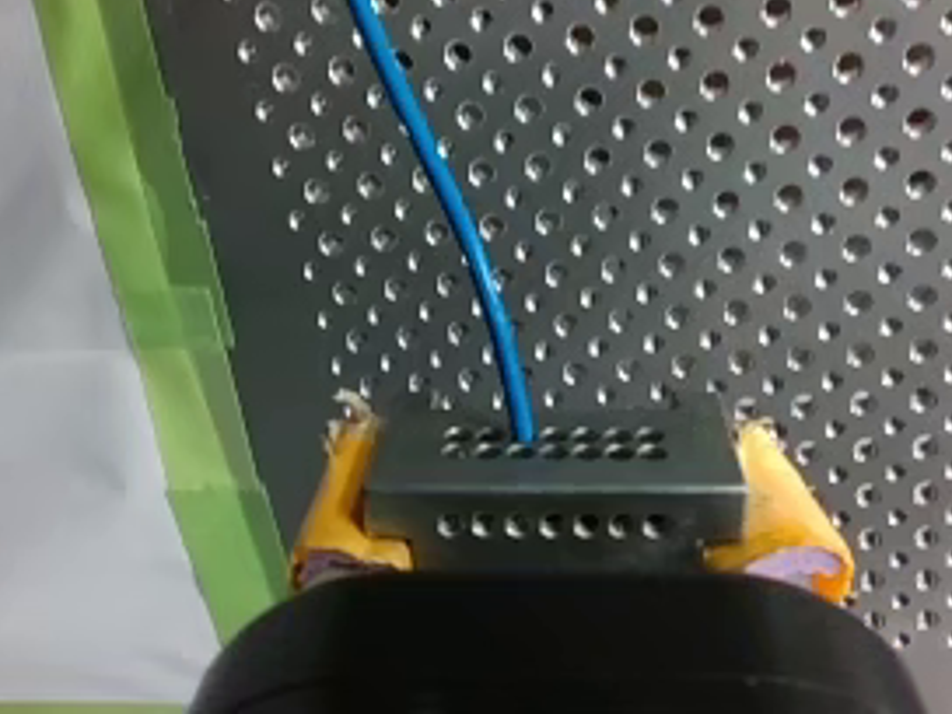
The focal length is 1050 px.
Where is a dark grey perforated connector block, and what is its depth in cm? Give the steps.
Position in the image: (561, 470)
Opposite edges: (365, 484), (743, 484)
Apparent size = 743 - 365 = 378 px
Real size ~ 4.2 cm
Depth = focal length * real size / apparent size = 1050 * 4.2 / 378 = 11.7 cm
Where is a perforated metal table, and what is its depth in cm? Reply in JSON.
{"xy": [925, 225], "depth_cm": 34.1}
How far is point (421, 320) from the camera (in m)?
0.39
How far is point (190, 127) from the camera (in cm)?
36.5
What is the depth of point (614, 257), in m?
0.36
